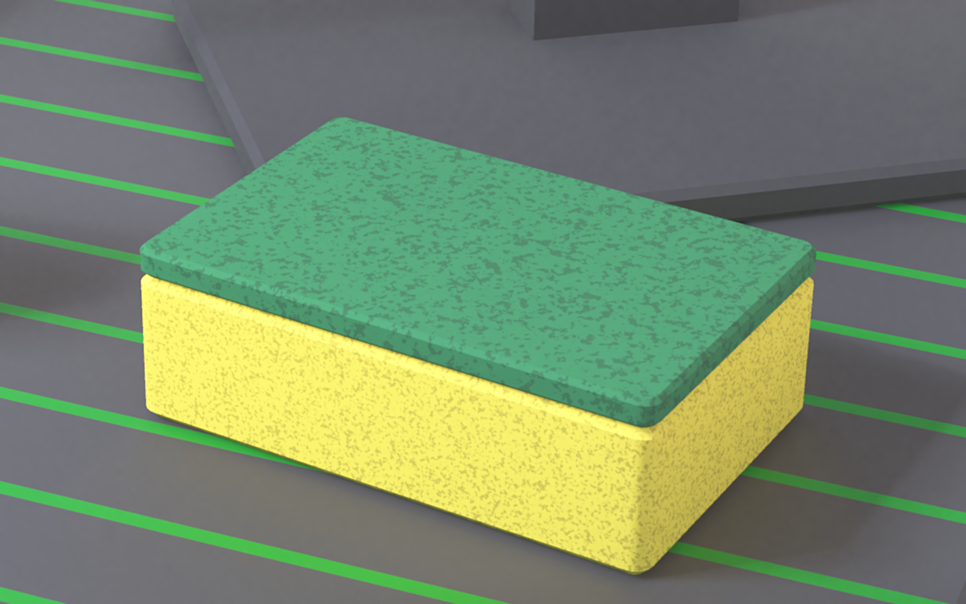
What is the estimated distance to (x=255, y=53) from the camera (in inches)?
27.37

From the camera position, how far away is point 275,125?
2.159ft

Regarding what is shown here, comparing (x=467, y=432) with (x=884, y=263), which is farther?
(x=884, y=263)

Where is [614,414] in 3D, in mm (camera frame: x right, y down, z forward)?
(24, 20, 498)

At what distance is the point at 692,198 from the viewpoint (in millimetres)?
633

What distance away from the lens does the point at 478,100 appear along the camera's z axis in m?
0.673

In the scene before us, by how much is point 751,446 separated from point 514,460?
0.180 feet

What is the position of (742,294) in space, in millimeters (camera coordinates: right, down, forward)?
(49, -2, 530)

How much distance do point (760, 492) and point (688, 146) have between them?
13.5 centimetres

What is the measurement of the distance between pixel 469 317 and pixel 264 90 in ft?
0.564

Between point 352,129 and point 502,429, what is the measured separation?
0.338 ft

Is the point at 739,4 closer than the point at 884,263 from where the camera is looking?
No

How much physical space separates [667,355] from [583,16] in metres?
0.214

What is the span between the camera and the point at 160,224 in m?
0.634

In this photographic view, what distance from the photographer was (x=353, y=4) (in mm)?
724

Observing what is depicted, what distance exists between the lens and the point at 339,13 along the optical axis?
718mm

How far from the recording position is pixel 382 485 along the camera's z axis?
0.534 m

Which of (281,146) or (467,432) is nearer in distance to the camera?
(467,432)

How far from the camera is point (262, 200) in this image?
561 mm

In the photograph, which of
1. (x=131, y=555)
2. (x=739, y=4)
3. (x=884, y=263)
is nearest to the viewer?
(x=131, y=555)

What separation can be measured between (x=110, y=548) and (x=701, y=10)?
0.262 metres

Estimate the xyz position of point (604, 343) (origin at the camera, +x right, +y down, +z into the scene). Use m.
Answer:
(0.022, 0.008, 0.512)

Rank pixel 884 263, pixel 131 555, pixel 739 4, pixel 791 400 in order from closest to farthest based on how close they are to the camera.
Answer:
pixel 131 555 < pixel 791 400 < pixel 884 263 < pixel 739 4
